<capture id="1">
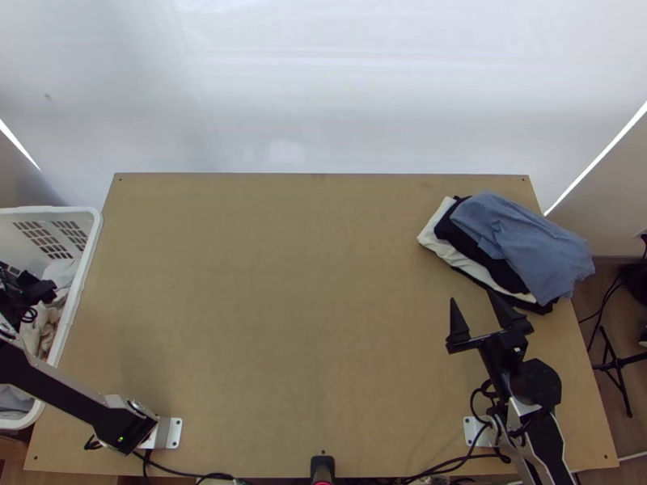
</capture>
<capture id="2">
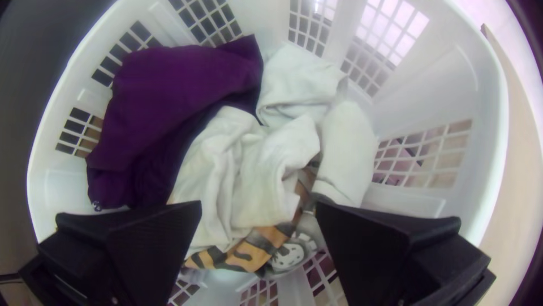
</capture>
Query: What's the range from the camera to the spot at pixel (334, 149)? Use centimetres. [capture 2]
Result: 20.4 cm
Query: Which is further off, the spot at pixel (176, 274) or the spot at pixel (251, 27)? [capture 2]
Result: the spot at pixel (251, 27)
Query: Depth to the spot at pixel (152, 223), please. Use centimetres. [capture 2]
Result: 6.1 cm
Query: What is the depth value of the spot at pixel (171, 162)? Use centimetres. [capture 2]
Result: 23.4 cm
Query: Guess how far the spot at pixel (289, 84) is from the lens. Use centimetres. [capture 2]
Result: 26.3 cm
